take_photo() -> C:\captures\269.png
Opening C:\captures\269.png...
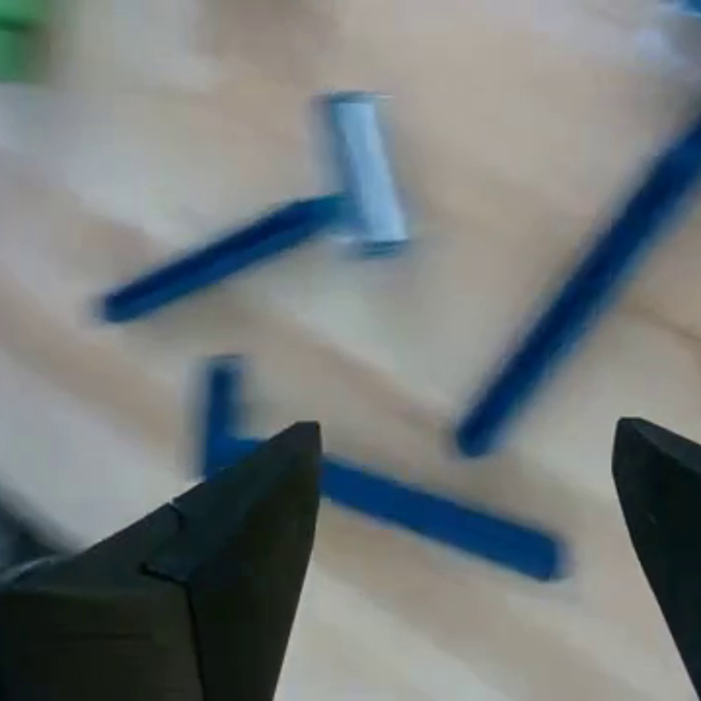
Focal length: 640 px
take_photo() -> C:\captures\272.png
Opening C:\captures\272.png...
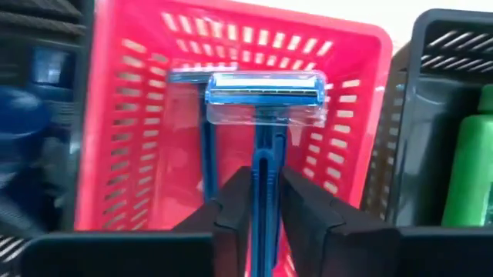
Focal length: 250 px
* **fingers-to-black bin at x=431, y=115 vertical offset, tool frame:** up: 1.4 centimetres
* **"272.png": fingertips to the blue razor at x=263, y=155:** left: 0.3 centimetres, up: 1.4 centimetres, back: 0.4 centimetres
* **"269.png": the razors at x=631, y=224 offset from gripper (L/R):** right: 3.3 centimetres
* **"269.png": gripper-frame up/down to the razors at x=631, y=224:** up: 3.3 centimetres
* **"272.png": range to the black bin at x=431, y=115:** 15.5 centimetres
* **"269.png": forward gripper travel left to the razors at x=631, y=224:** 3.7 centimetres
